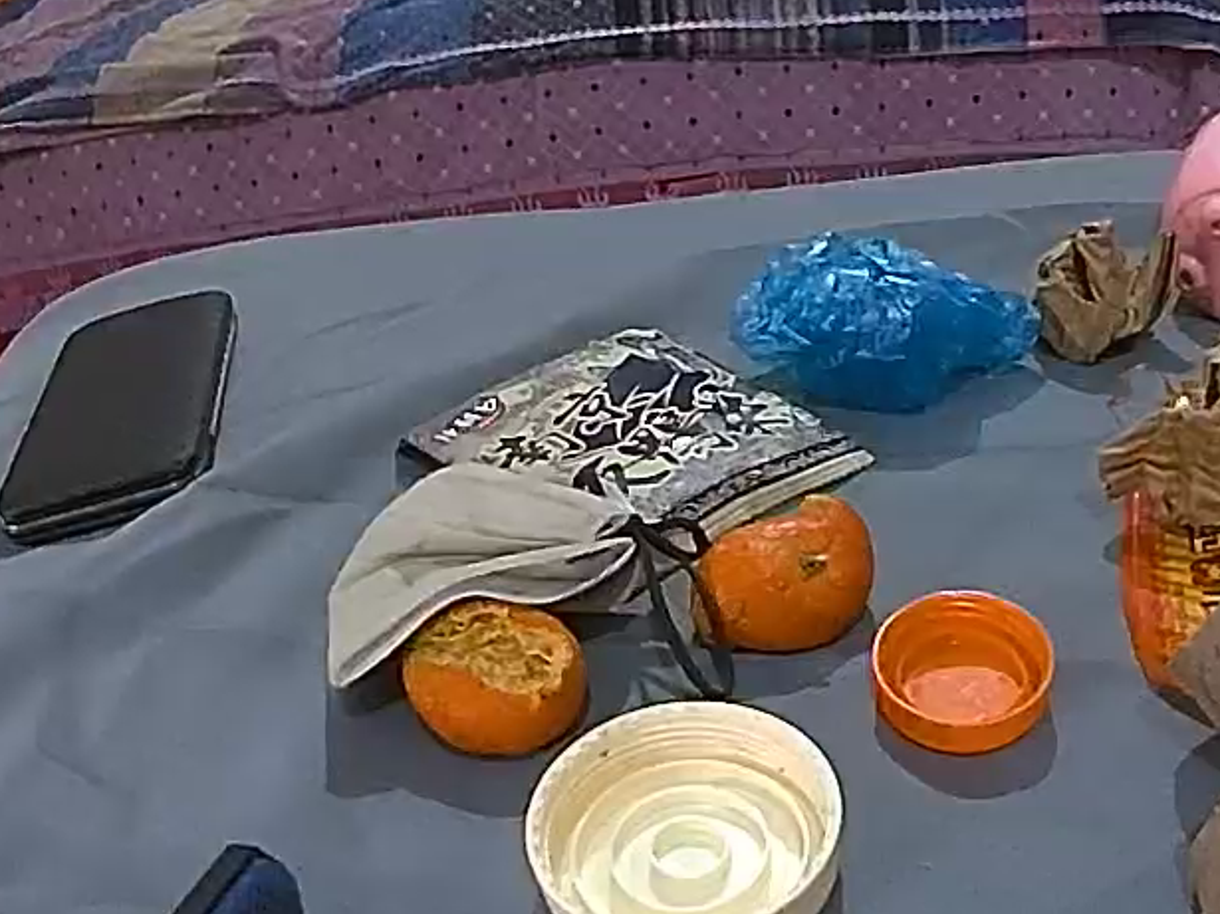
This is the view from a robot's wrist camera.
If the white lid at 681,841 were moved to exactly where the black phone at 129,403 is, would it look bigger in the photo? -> No.
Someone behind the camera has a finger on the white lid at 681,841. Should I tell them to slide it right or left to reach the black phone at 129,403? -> Left.
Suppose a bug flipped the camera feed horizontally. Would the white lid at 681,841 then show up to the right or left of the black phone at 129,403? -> Left.
